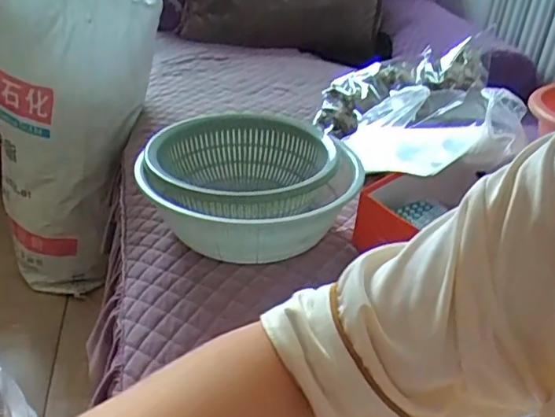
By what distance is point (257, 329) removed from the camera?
0.31 m

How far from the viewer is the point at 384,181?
0.83 metres

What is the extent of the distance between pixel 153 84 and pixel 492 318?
117.4cm

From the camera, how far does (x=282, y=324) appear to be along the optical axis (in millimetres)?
294

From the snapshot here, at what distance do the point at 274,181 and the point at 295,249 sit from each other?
20.5cm

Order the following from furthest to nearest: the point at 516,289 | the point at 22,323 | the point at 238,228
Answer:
the point at 22,323 > the point at 238,228 > the point at 516,289

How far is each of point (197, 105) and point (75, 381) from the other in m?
0.67

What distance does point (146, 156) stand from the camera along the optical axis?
0.81 metres

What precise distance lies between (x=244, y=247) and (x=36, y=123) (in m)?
0.65

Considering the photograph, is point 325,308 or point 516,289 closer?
point 516,289

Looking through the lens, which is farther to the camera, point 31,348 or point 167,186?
point 31,348

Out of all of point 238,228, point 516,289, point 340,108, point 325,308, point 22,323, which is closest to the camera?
point 516,289

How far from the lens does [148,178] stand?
780mm

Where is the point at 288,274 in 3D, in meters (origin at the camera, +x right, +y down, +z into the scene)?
(0.015, 0.092, 0.780)

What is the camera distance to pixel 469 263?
25.4 centimetres

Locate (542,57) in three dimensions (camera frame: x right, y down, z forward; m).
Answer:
(0.670, -0.380, 1.419)

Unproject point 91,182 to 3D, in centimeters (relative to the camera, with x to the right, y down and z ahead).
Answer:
(-41.7, -5.9, 126.2)

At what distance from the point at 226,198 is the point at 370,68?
0.56 m

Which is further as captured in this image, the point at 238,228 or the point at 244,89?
the point at 244,89

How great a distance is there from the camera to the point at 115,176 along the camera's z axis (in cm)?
126.7

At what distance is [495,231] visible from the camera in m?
0.25

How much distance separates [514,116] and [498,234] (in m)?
0.69

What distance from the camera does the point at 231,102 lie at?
1.33 m
